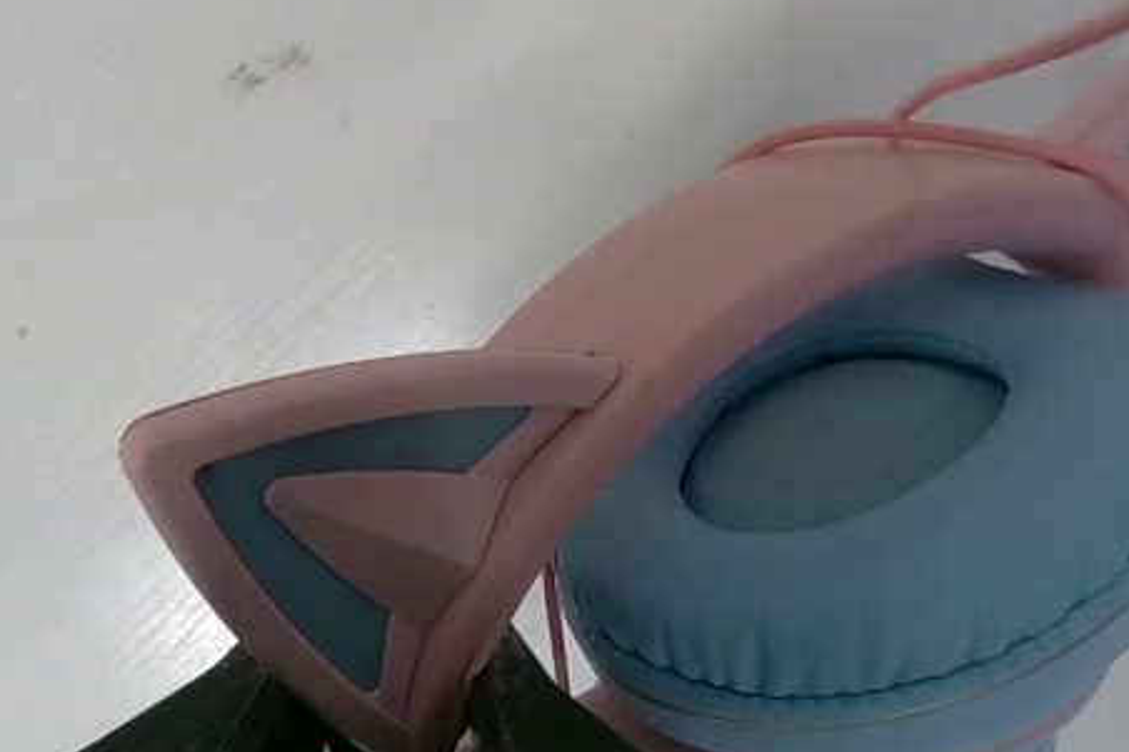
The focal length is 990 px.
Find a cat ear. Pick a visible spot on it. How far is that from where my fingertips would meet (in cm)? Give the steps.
Where the fingertips would meet: at (394, 618), depth ≈ 14.9 cm
Cat ear: at (325, 500), depth ≈ 10.1 cm
Ahead = object depth - fingertip depth = 10.1 - 14.9 = -4.8 cm
Right of the fingertips ≈ -0.5 cm
Down from the fingertips ≈ -1.7 cm
Distance = sqrt(ahead^2 + right^2 + down^2) = sqrt((-4.8)^2 + (-0.5)^2 + (-1.7)^2) = 5.1 cm
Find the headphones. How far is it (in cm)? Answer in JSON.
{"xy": [847, 485], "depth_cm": 12.7}
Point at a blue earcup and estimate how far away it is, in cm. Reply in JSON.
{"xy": [897, 538], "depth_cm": 11.6}
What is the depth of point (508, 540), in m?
0.108
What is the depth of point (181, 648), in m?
0.329
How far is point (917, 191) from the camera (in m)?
0.116
